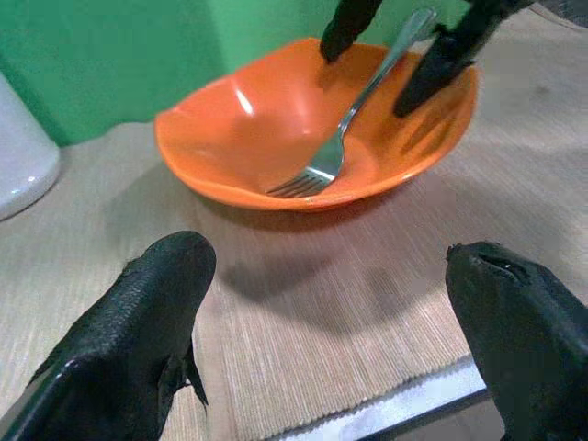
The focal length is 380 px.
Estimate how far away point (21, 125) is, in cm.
29.5
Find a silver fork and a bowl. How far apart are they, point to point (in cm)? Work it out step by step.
Silver fork: at (323, 167), depth ≈ 25.5 cm
Bowl: at (248, 130), depth ≈ 28.9 cm
Difference in the image plane ≈ 6.5 cm
Depth difference = 28.9 - 25.5 = 3.4 cm
Distance = √(difference in the image plane² + depth difference²) = √(6.5² + 3.4²) = 7.3 cm
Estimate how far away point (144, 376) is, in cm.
6.6
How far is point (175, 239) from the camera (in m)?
0.09
